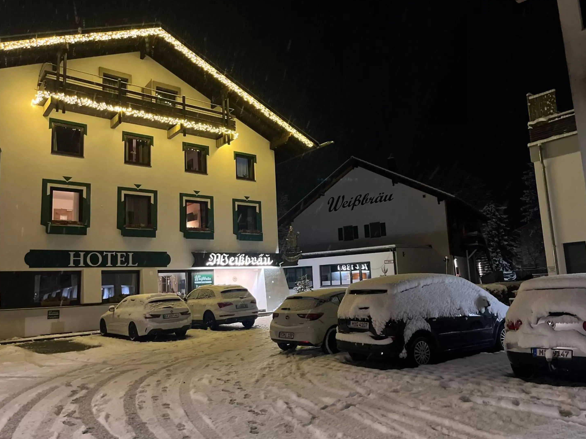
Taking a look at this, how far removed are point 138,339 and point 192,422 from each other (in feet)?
32.7

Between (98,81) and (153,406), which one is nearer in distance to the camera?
(153,406)

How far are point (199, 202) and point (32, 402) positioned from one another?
1641 cm

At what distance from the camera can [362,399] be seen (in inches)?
261

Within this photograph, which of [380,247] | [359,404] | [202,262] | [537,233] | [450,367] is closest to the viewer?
[359,404]

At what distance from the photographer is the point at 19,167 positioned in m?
18.1

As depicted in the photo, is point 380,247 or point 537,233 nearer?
point 380,247

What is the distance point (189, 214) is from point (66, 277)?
6466 mm

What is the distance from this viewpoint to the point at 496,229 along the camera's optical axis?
2104 inches

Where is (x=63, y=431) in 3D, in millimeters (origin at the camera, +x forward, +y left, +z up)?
(5712, 2857, -2644)

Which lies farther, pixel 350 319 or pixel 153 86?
pixel 153 86

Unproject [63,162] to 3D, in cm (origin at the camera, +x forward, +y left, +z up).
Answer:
(1919, 963, 238)

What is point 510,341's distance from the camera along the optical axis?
7289mm

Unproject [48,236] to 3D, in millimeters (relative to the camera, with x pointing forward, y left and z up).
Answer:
(18460, 9849, -692)

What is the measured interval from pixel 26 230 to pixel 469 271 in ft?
101

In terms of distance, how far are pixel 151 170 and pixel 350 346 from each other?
1566 cm

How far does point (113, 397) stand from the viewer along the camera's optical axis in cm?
735

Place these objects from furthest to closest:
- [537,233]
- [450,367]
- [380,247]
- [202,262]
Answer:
[537,233] → [380,247] → [202,262] → [450,367]

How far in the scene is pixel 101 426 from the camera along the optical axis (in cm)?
585

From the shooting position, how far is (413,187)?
33.2 metres

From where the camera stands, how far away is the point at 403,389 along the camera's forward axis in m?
7.03

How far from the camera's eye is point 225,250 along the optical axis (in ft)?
77.1

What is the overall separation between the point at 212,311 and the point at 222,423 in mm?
11694
